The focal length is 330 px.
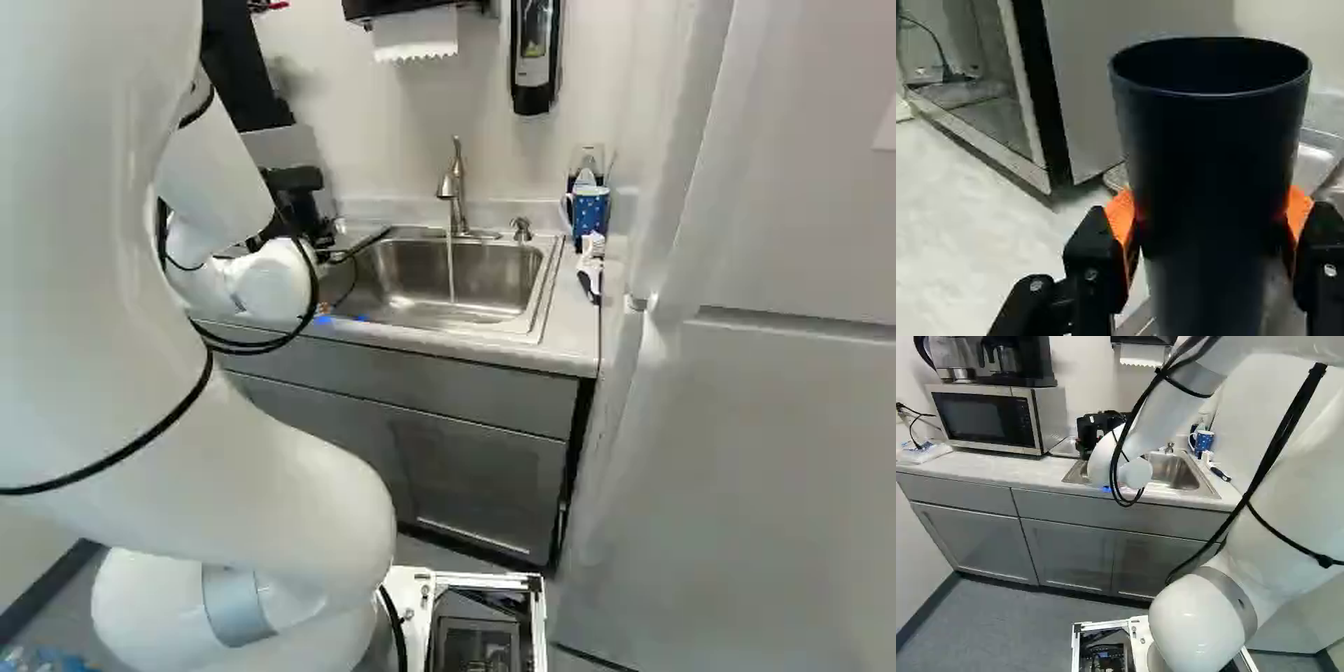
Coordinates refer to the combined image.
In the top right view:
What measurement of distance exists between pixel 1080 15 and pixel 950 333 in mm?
304

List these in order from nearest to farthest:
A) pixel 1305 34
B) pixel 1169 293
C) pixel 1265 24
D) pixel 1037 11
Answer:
pixel 1169 293 < pixel 1037 11 < pixel 1305 34 < pixel 1265 24

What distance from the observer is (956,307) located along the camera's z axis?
339mm

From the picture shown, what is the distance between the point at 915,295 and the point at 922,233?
9.6cm

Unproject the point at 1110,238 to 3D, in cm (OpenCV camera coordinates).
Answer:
(-0.3, 2.8, 14.1)

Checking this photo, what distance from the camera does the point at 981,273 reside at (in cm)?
37.0

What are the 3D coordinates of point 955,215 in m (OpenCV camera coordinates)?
(-0.188, 0.054, 0.461)

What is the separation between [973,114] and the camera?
0.504 m

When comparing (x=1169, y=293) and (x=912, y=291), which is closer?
(x=1169, y=293)

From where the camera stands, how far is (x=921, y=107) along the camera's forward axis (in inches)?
27.96

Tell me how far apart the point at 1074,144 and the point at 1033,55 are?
10.9cm

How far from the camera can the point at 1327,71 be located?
0.483m

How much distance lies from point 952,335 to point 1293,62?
328 mm

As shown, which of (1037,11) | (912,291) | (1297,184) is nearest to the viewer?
(1037,11)

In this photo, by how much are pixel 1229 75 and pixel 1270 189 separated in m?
0.071

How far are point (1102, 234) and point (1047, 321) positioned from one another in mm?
34

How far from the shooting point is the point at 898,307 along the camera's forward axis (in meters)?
0.351

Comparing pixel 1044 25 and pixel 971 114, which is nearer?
pixel 1044 25

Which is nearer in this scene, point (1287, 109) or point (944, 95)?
point (1287, 109)

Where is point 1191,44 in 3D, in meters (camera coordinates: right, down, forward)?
(0.035, -0.062, 0.158)

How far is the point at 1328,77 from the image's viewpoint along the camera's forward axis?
485mm

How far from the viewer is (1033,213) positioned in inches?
17.42

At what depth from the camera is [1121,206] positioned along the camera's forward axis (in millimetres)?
168
